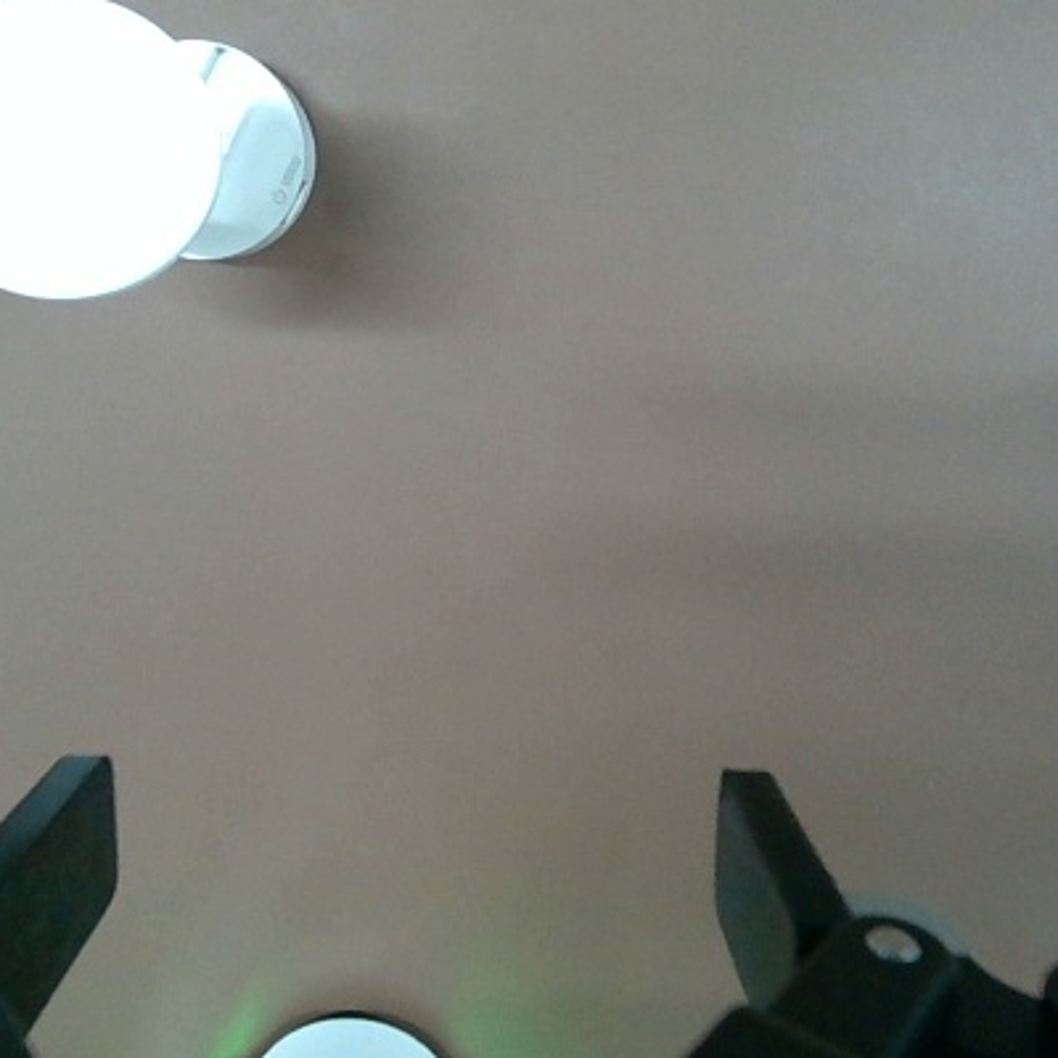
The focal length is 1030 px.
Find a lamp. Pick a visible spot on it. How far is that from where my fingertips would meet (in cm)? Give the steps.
Where the fingertips would meet: at (417, 827), depth ≈ 16.4 cm
Lamp: at (78, 149), depth ≈ 37.8 cm
Forward = object depth - fingertip depth = 37.8 - 16.4 = 21.4 cm
Right of the fingertips ≈ -13.9 cm
Down from the fingertips ≈ -17.0 cm
Distance = √(forward² + right² + down²) = √(21.4² + (-13.9)² + (-17.0)²) = 30.7 cm
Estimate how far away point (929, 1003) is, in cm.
9.6
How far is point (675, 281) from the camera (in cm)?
60.9
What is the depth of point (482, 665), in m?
0.65
